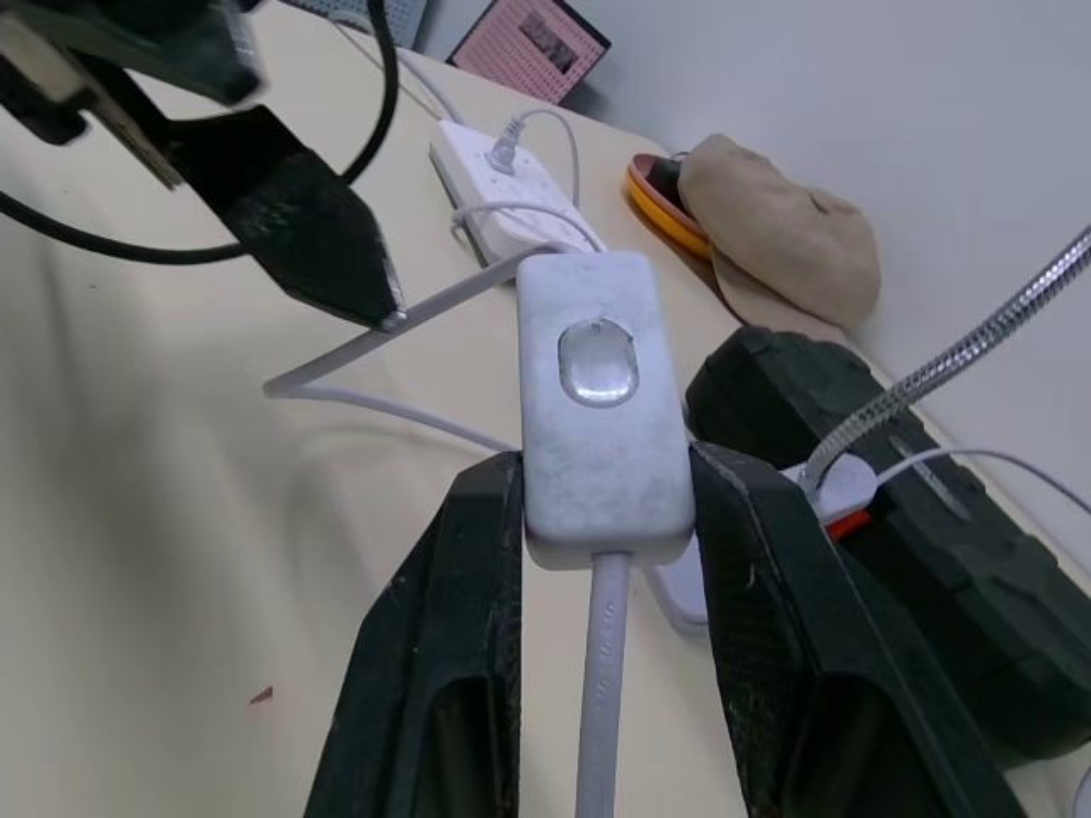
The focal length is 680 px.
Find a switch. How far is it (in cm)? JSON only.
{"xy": [592, 401], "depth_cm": 10.0}
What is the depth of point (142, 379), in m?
0.236
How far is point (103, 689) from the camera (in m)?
0.167
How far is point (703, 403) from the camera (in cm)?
40.4
